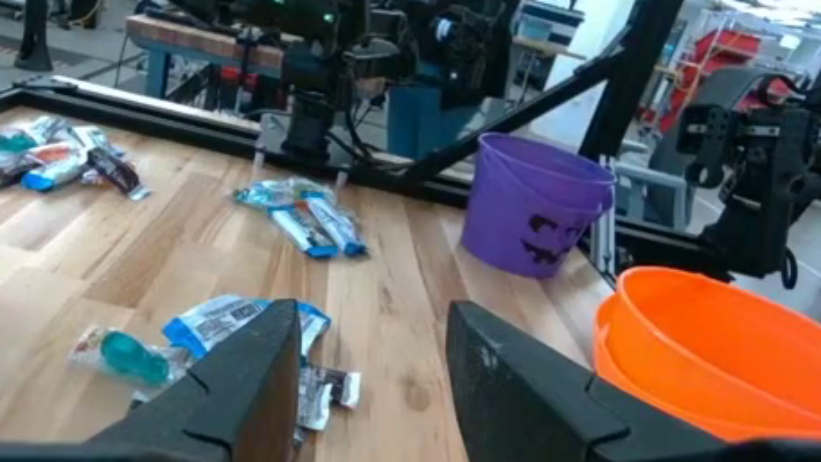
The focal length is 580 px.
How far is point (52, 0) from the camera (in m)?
4.825
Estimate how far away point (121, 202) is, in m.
0.553
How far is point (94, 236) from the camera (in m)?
0.480
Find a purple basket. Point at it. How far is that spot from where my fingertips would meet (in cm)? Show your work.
Where the fingertips would meet: pixel (380, 331), depth ≈ 11.0 cm
Purple basket: pixel (541, 189), depth ≈ 57.6 cm
Forward = object depth − fingertip depth = 57.6 − 11.0 = 46.6 cm
Right of the fingertips ≈ 20.3 cm
Down from the fingertips ≈ -5.9 cm
Straight-line distance = √(forward² + right² + down²) = √(46.6² + 20.3² + (-5.9)²) = 51.2 cm
